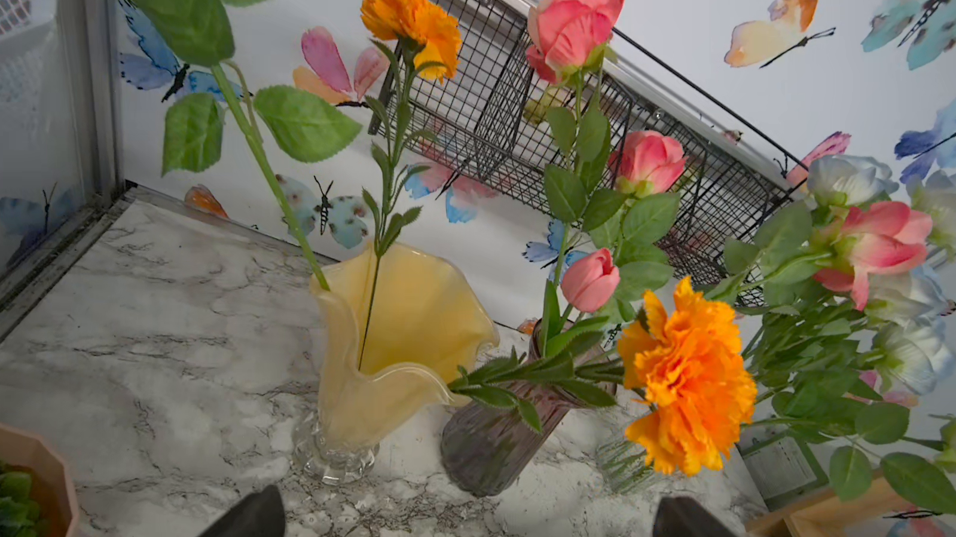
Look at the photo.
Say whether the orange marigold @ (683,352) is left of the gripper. no
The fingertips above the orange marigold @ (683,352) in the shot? no
